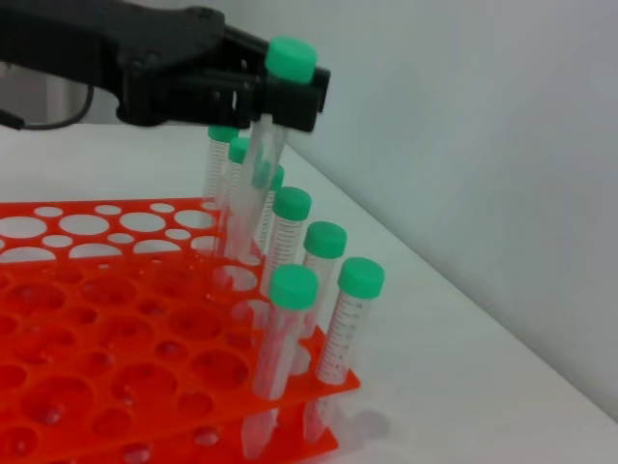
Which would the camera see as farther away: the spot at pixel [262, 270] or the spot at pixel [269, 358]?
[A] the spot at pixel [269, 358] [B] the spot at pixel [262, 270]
B
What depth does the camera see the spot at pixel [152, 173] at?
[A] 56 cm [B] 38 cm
A
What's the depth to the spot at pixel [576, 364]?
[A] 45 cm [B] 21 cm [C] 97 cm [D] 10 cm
A
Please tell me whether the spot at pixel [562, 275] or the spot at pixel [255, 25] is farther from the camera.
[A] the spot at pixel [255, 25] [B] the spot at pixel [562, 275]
A
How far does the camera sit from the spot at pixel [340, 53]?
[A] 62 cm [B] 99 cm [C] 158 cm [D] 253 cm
A
